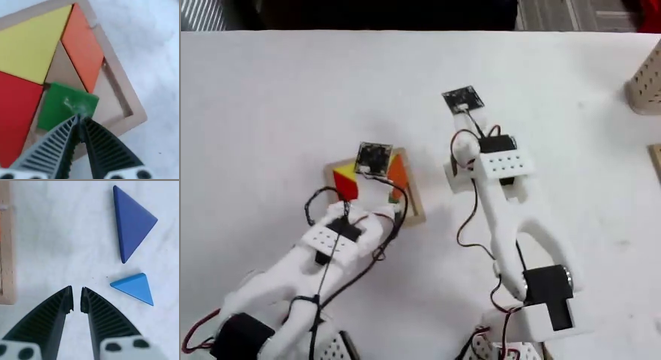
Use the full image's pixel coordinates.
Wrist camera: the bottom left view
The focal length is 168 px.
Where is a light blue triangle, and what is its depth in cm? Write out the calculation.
Location: (134, 287)
Edges: (131, 295), (142, 272)
Size in the image = sqrt((142 - 131)^2 + (295 - 272)^2) = 25 px
Real size ≈ 2.4 cm
Distance from the camera = focal length * real size / size in the image = 168 * 2.4 / 25 = 16.1 cm
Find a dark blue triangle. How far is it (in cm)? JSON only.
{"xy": [132, 222], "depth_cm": 14.7}
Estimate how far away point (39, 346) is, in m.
0.079
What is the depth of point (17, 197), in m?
0.147
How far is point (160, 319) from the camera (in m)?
0.176
